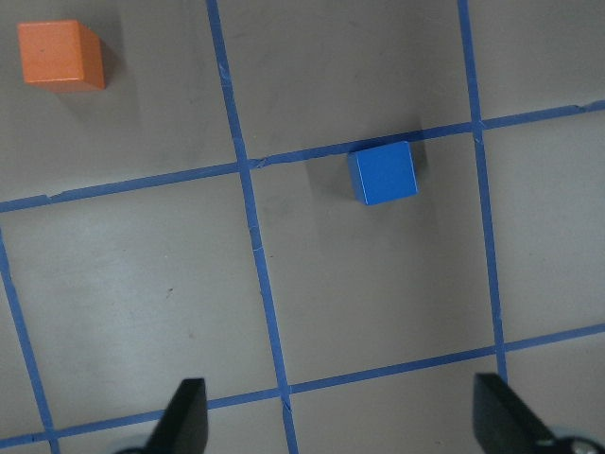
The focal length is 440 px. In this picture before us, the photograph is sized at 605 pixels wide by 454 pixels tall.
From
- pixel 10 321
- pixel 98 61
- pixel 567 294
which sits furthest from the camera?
pixel 567 294

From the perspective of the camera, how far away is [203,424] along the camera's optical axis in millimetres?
142

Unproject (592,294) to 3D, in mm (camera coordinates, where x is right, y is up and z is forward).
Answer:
(314, -74, 478)

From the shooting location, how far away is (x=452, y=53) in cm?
43.2

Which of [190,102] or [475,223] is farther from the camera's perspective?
[475,223]

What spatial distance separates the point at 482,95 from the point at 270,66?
21.2 cm

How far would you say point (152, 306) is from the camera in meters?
0.446

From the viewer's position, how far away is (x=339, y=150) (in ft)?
1.434

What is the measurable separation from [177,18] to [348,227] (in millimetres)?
257

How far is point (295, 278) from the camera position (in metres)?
0.452

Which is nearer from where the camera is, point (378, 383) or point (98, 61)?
point (98, 61)

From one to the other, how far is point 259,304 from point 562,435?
0.380 meters

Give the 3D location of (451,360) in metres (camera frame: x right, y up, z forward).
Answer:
(0.159, -0.145, 0.477)

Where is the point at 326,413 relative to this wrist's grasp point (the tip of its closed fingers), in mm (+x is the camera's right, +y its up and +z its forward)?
(12, -144, 315)

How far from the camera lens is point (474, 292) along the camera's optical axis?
0.468m

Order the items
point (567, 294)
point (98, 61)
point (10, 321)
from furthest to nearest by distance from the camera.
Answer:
point (567, 294) > point (10, 321) > point (98, 61)

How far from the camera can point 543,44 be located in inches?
17.20

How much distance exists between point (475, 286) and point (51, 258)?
434 mm

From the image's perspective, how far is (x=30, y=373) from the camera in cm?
44.6

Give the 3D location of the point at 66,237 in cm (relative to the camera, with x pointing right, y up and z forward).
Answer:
(-23.3, -1.1, 43.0)

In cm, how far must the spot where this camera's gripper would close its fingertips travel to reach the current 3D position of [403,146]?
27.5

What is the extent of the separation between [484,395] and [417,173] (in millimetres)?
334

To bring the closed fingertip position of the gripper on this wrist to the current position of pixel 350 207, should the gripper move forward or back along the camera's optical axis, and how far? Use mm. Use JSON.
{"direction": "forward", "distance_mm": 286}

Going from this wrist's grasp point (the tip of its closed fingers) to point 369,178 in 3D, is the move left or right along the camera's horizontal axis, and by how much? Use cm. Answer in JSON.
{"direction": "right", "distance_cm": 4.6}

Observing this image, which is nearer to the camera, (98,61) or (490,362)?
(98,61)

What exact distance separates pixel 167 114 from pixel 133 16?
3.67 inches

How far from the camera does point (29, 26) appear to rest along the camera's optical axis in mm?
358
